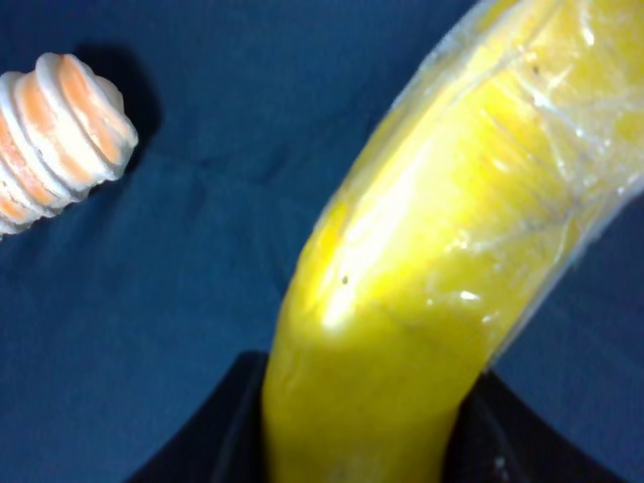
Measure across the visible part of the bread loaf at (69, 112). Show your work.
Physical size ≈ 6.2 cm
Opposite edges: (69, 54), (69, 204)
Size in the image = 204 - 54 = 150 px
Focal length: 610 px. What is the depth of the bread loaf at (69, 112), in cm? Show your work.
Depth = focal length * physical size / size in the image = 610 * 6.2 / 150 = 25.2 cm
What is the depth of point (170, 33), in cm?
30.0
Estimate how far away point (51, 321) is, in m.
0.314
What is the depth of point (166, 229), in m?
0.306
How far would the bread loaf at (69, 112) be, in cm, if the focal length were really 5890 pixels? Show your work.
Depth = focal length * physical size / size in the image = 5890 * 6.2 / 150 = 243.5 cm
